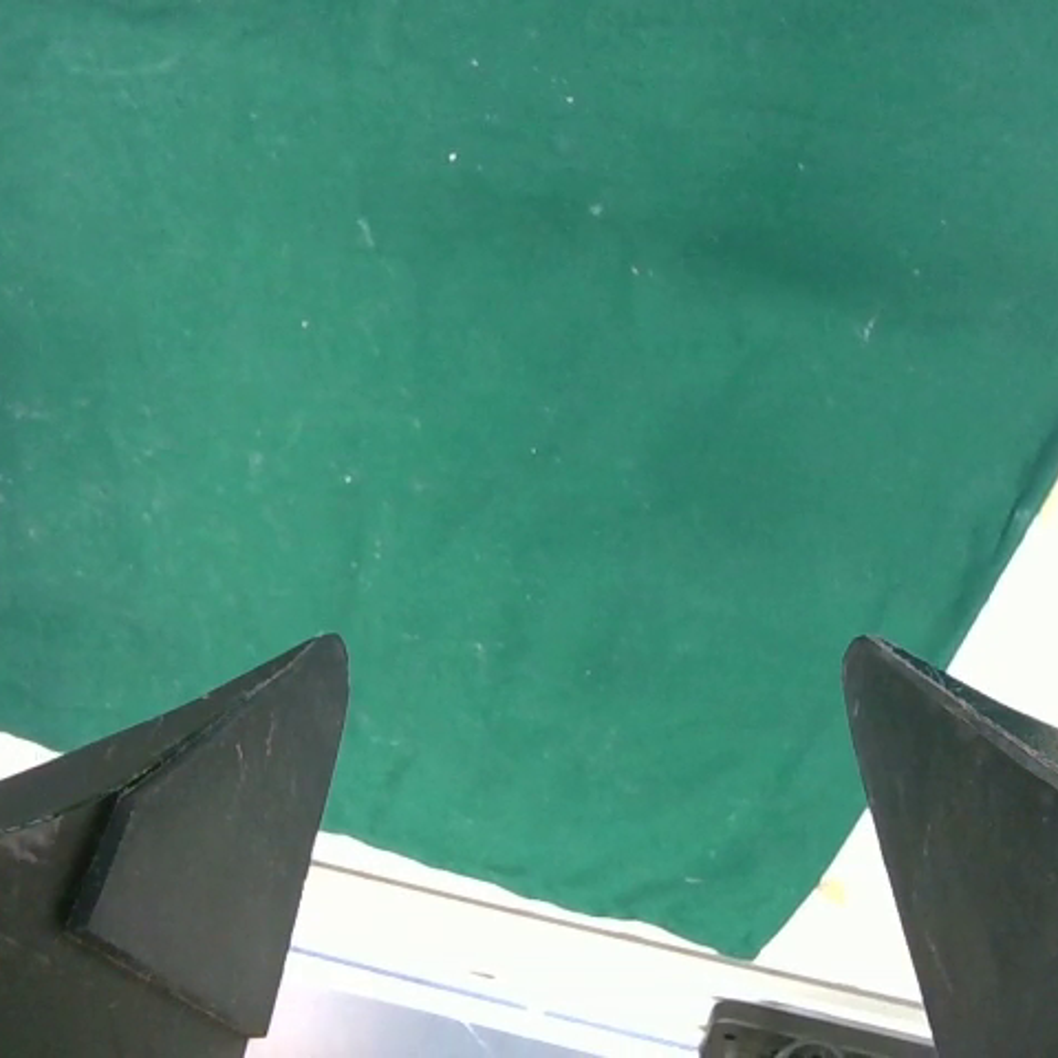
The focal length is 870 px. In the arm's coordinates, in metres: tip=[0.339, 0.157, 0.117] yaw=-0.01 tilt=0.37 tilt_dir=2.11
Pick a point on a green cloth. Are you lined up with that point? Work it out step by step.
Green cloth: pixel (600, 358)
Spot straight below the gripper: (671, 413)
Gap right in the picture ≈ -0.019 m
Gap up in the picture ≈ 0.014 m
Picture right, in the arm's axes = (cos(yaw), sin(yaw)) = (cos(-0.01), sin(-0.01)) = (1.000, -0.010)
Picture up, in the arm's axes = (-sin(yaw), cos(yaw)) = (0.010, 1.000)
Move = gap right * picture right + gap up * picture up = -0.019 * (1.000, -0.010) + 0.014 * (0.010, 1.000) = (-0.019, 0.014) m
New position = tip + move = (0.339, 0.157) + (-0.019, 0.014) = (0.320, 0.171) m
Length of the move = sqrt((-0.019)^2 + 0.014^2) = 0.024 m
Lined up (within 0.02 m)? 0.024 >= 0.02, so no
